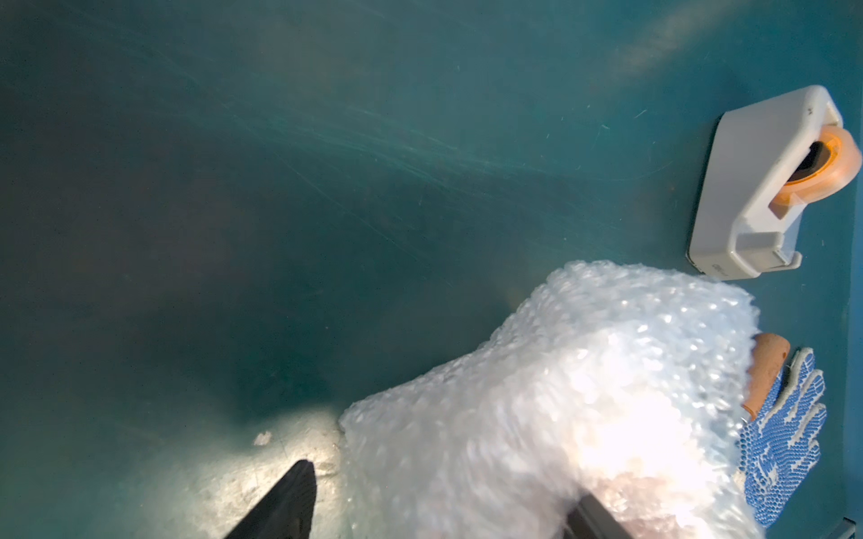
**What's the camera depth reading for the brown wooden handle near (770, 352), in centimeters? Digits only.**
25.2

